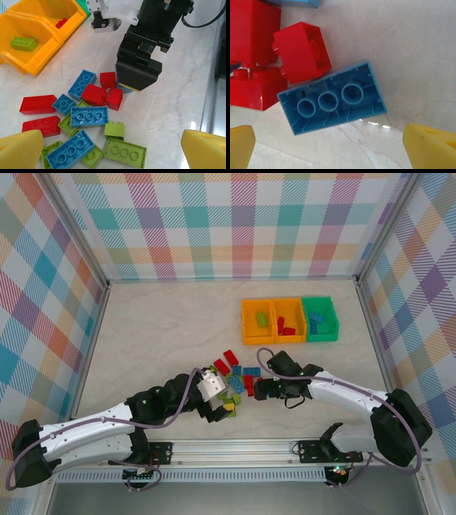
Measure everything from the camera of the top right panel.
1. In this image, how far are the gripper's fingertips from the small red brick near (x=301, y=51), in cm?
around 5.0 cm
